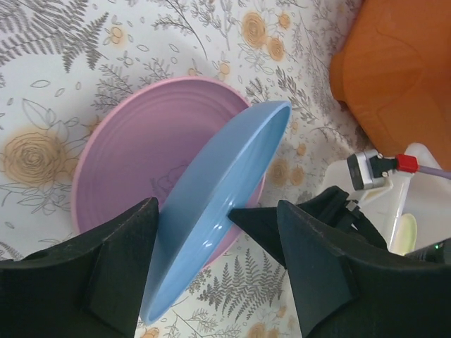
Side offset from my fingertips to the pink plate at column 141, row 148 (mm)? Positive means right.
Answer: -69
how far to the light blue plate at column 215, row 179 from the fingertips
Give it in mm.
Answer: 22
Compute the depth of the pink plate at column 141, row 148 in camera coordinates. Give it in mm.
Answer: 247
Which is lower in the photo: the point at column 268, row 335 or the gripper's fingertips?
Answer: the point at column 268, row 335
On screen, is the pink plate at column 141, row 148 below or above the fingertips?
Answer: above
